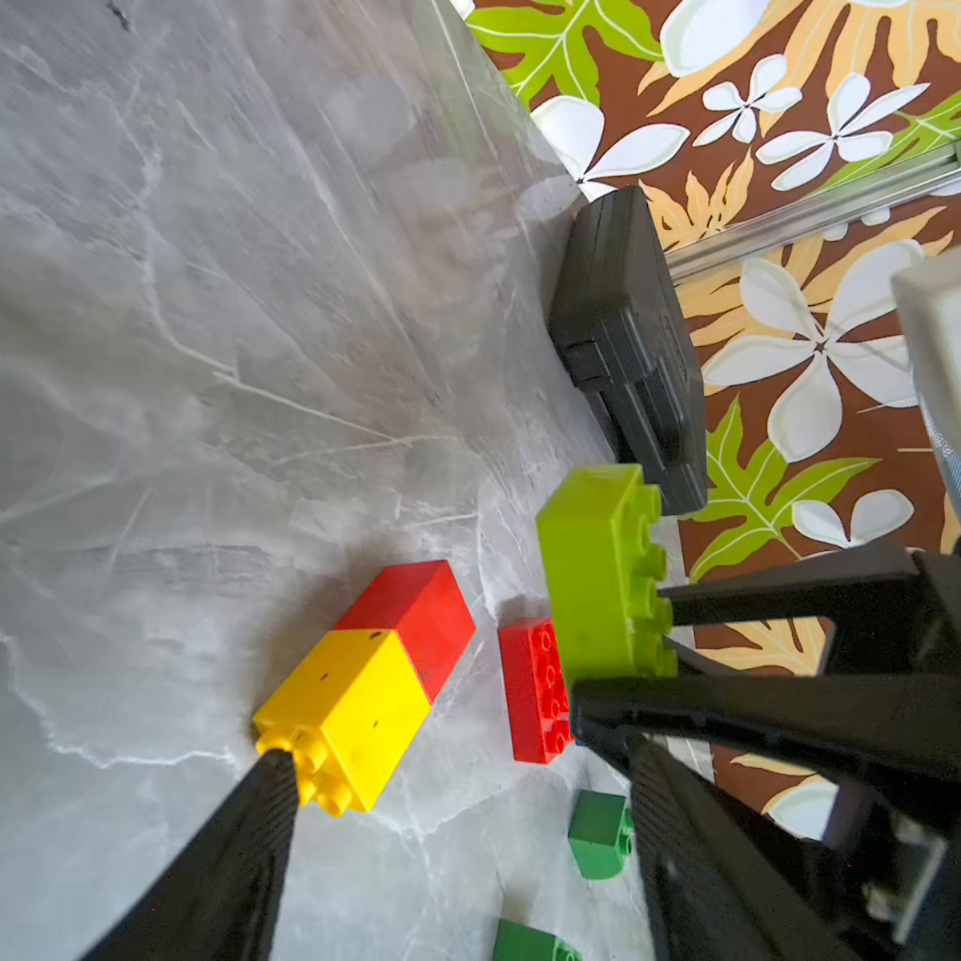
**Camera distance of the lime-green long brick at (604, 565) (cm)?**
Approximately 12.5 centimetres.

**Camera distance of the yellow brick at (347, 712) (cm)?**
Approximately 15.8 centimetres.

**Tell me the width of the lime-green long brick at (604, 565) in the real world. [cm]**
I'd say 3.1 centimetres.

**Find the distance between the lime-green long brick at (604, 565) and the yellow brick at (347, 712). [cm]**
Estimated: 8.7 centimetres.

